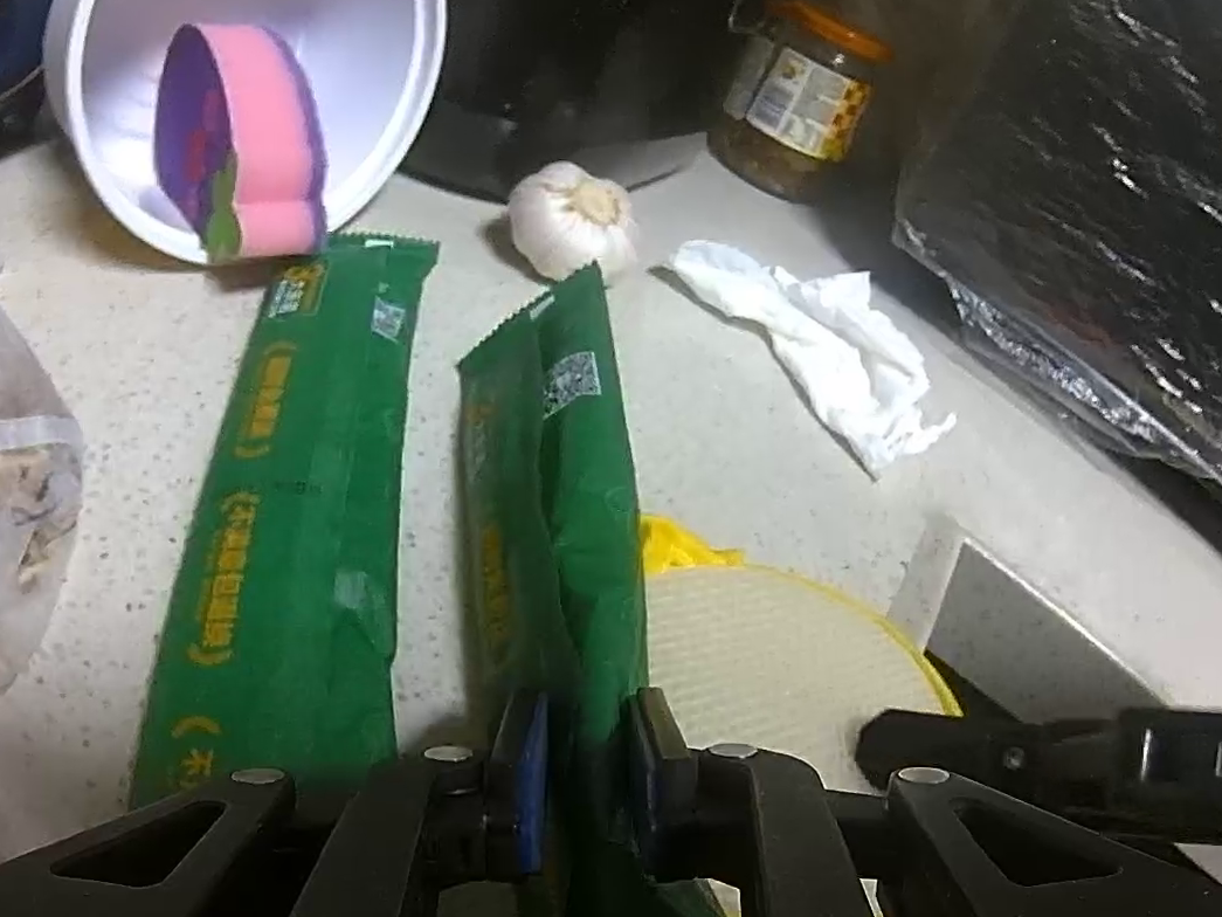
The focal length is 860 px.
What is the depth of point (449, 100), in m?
0.319
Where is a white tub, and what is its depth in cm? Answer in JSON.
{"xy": [365, 25], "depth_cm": 28.8}
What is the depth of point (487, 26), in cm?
30.0
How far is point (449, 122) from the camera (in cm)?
32.8
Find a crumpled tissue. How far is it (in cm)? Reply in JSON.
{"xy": [822, 342], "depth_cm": 35.6}
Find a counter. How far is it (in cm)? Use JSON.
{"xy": [810, 482], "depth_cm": 29.0}
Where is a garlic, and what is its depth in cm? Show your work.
Position in the image: (577, 219)
Edge pixels: (509, 230), (631, 218)
Apparent span = √((631 − 509)² + (230 − 218)²) = 123 px
Actual span ≈ 4.8 cm
Distance = focal length × actual span ÷ apparent span = 860 × 4.8 ÷ 123 = 33.6 cm
